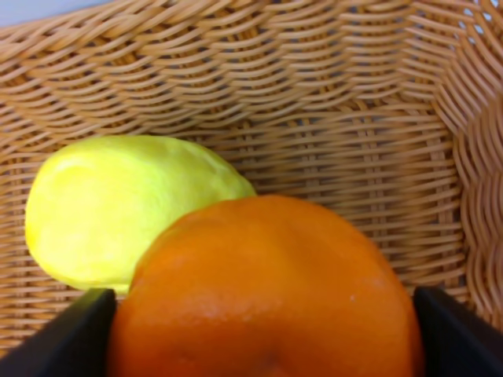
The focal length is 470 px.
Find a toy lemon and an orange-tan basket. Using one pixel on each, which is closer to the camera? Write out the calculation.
Toy lemon: pixel (117, 209), depth: about 15.8 cm
Orange-tan basket: pixel (353, 94), depth: about 19.1 cm
Comparison: 15.8 < 19.1
Closer: toy lemon
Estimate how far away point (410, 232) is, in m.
0.185
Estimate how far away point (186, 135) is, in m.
0.214
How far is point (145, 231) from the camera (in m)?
0.154
